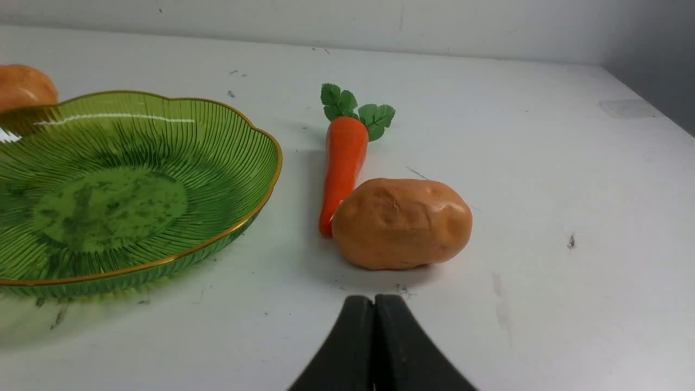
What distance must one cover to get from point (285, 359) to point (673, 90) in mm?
813

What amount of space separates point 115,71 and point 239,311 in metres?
0.429

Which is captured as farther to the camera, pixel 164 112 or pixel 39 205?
pixel 164 112

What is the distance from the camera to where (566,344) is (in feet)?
0.998

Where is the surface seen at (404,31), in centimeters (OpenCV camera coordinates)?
(6.9, -25.6, 73.0)

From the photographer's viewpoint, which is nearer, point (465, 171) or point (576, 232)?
point (576, 232)

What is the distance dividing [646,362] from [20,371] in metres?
0.353

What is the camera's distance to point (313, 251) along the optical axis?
355 mm

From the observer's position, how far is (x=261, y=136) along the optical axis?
15.94 inches

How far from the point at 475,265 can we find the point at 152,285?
22.1cm

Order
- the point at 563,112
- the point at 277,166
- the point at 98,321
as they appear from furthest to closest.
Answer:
1. the point at 563,112
2. the point at 277,166
3. the point at 98,321

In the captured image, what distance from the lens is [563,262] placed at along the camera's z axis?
0.369 metres

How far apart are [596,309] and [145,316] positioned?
288mm

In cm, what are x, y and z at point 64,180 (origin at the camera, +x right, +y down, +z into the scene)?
(-23.5, -1.9, 39.7)

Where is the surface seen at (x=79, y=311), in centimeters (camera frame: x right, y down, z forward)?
(-16.5, 6.4, 29.4)

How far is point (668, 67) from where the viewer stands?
0.781 m

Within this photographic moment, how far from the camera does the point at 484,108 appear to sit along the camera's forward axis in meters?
0.598

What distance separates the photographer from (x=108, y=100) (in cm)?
44.0

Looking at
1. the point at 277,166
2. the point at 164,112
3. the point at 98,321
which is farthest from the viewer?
the point at 164,112

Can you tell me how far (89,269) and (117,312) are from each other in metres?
0.045

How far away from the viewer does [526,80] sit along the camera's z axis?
69.1 cm

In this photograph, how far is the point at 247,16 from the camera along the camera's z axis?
70.7 centimetres

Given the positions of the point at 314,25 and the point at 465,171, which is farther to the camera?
the point at 314,25
